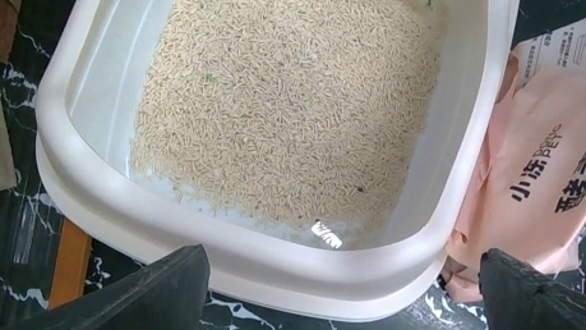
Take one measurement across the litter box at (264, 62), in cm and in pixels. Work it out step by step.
Physical size ~ 24.1 cm
Opposite edges: (76, 2), (484, 134)
Apparent size = sqrt((484 - 76)**2 + (134 - 2)**2) = 429 px
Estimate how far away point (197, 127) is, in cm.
40.2
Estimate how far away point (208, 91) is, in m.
0.404
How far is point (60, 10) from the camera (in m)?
0.408
